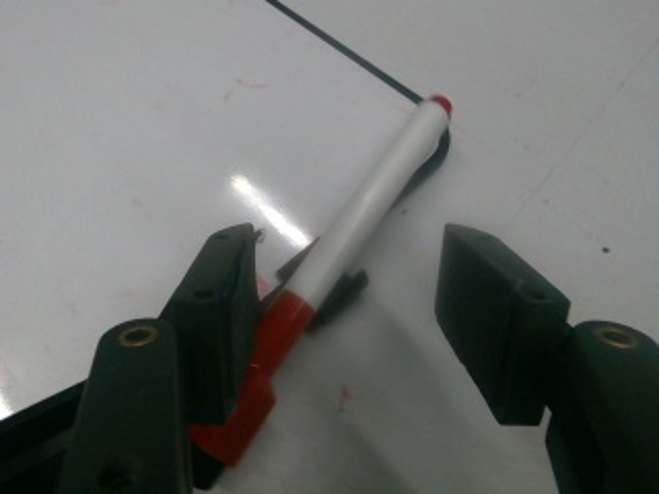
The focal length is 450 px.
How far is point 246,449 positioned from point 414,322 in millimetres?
53

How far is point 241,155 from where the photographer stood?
0.138m

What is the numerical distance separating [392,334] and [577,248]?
2.54 inches

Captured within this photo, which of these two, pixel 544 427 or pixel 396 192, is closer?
pixel 544 427

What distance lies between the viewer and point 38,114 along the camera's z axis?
0.458 feet

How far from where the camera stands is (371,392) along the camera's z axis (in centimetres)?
11.0

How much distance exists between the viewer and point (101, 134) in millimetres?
137

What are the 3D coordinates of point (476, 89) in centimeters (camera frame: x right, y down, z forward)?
(5.4, -5.8, 16.7)

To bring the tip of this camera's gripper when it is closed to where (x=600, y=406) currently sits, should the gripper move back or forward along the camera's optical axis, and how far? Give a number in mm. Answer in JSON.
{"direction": "back", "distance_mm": 54}

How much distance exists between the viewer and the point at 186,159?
0.135m

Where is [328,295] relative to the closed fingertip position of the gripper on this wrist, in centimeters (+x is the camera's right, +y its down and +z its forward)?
(-0.5, 0.4, 0.6)

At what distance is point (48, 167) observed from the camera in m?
0.130

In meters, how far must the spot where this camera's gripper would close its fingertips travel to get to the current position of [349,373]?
0.023

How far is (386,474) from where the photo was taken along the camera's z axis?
10.1 cm

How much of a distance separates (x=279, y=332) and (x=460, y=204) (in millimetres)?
71

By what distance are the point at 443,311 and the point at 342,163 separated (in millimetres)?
58

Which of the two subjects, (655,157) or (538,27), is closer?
(655,157)

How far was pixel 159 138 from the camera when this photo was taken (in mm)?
138

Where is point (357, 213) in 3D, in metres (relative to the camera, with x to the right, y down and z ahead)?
(0.008, -0.010, 0.130)

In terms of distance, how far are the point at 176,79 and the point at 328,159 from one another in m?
0.062

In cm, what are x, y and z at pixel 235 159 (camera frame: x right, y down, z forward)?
(-2.9, -2.7, 13.7)

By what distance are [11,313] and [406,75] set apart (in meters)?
0.148

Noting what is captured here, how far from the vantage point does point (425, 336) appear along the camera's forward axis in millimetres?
118

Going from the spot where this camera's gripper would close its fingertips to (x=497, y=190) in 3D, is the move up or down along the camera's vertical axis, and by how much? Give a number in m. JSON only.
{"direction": "up", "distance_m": 0.027}

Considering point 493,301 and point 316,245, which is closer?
point 493,301

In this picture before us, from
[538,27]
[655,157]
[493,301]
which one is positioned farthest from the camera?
[538,27]

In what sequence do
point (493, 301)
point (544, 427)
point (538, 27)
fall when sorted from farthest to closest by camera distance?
point (538, 27) > point (544, 427) > point (493, 301)
